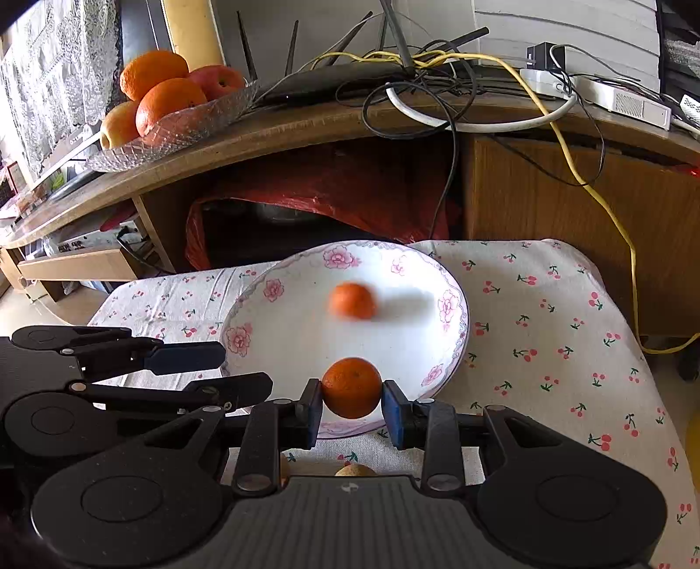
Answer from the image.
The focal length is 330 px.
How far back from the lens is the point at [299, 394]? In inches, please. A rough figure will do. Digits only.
9
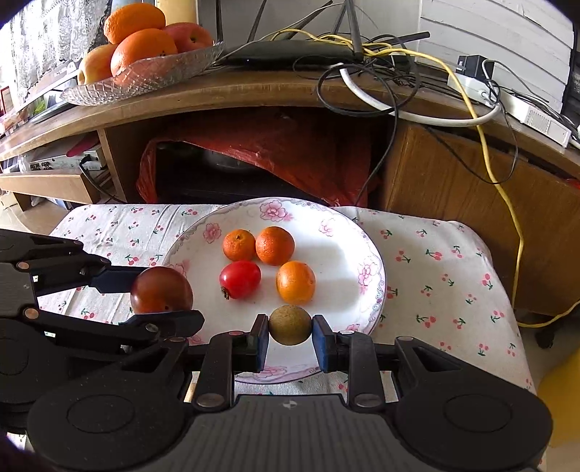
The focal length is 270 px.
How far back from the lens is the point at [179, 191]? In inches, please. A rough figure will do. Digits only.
15
